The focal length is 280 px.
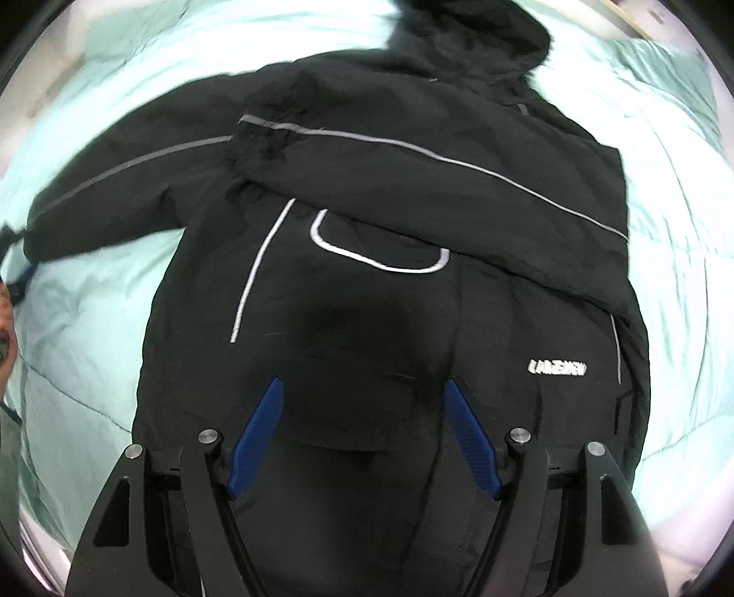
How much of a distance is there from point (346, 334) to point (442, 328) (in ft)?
0.233

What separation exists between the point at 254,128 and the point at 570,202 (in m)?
0.337

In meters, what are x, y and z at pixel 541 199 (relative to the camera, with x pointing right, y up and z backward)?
(0.184, 0.111, -0.236)

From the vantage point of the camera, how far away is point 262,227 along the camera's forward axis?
206 mm

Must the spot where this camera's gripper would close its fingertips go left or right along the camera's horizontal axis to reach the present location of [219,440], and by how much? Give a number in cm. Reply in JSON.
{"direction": "left", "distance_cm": 4.4}

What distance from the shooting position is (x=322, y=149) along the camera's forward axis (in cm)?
22.3

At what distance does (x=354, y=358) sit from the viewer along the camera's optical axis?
0.195 m

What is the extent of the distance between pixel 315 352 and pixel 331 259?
69 mm

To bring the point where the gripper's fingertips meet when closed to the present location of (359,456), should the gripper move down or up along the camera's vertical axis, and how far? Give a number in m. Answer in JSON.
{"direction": "down", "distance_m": 0.070}

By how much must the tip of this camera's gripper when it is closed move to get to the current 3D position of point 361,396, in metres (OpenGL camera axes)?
(-0.003, -0.026, -0.061)

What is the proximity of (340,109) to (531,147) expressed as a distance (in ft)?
0.718

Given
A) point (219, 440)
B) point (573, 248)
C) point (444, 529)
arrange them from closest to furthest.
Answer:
1. point (219, 440)
2. point (444, 529)
3. point (573, 248)

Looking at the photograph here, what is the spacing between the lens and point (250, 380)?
0.607 ft

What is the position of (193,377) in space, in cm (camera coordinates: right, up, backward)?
(-12.7, -5.3, -17.8)

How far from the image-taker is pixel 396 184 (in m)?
0.224

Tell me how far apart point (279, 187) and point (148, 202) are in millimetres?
134

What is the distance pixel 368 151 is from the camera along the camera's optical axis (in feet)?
0.742

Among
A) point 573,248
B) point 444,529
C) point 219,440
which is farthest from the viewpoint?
point 573,248

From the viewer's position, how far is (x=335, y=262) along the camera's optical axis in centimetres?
20.7

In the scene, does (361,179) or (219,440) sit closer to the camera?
(219,440)

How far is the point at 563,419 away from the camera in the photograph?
193mm

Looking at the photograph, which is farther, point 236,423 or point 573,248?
point 573,248

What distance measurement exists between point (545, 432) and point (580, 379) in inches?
2.47

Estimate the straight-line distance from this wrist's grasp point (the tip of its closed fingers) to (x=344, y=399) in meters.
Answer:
0.067

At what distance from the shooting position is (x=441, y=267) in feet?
0.704

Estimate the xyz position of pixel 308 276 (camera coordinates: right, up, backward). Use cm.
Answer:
(-4.1, 2.2, -20.4)
